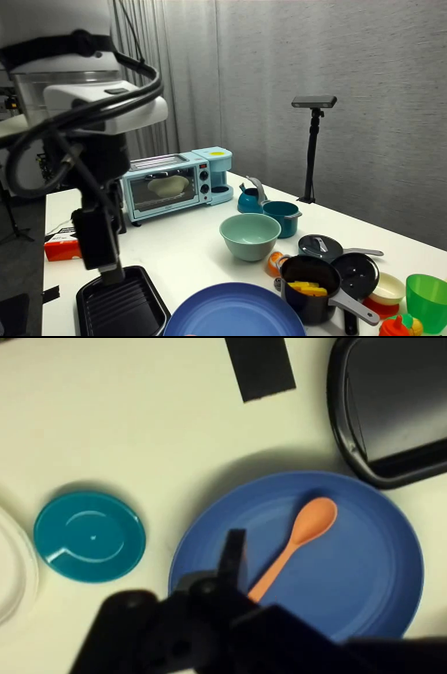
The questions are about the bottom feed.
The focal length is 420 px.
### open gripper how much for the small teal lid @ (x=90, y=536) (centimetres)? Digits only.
9.9

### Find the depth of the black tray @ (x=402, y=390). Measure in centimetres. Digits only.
39.7

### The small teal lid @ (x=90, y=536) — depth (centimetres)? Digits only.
40.2

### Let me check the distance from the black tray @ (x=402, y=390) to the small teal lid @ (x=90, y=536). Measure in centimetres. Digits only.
32.4

